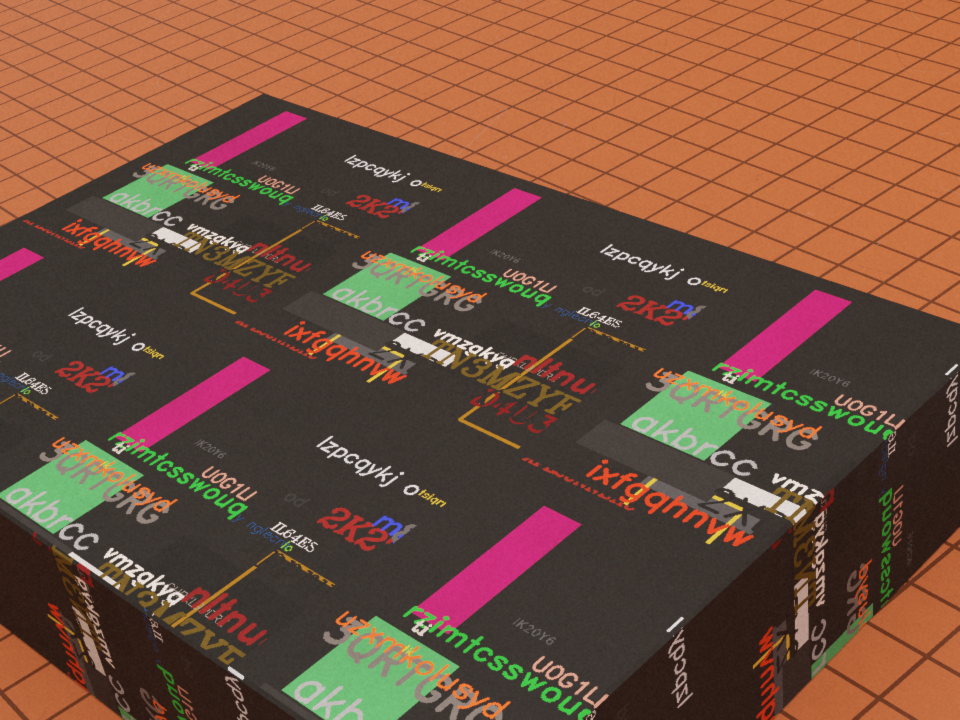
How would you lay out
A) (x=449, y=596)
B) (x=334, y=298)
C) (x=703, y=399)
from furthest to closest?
(x=334, y=298) > (x=703, y=399) > (x=449, y=596)

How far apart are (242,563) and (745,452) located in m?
0.115

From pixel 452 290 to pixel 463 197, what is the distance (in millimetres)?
52

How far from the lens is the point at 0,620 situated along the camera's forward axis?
0.424 meters

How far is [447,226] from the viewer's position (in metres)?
0.466

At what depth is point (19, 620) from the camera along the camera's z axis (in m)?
0.412

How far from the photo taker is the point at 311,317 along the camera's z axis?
0.434m

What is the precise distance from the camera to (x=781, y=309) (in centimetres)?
40.9

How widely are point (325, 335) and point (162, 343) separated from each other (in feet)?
0.148

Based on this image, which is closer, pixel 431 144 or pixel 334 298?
pixel 334 298

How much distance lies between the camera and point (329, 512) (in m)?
0.364

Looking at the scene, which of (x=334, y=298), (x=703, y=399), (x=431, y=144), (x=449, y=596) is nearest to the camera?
(x=449, y=596)

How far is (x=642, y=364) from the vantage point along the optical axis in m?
0.397

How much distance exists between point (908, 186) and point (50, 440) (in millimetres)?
312

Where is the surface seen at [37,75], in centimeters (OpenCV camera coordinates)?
(-20.4, -13.1, 74.0)

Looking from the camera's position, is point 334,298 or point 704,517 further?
point 334,298

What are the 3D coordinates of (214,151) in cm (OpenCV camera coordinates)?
(-8.7, -6.8, 52.7)

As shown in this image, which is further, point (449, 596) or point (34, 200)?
point (34, 200)

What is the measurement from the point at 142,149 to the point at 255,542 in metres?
0.340

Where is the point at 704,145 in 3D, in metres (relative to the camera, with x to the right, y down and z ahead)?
(0.084, -0.080, 0.603)

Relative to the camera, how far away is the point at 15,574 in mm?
395

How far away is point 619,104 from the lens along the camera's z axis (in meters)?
0.640

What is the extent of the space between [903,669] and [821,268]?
180 millimetres
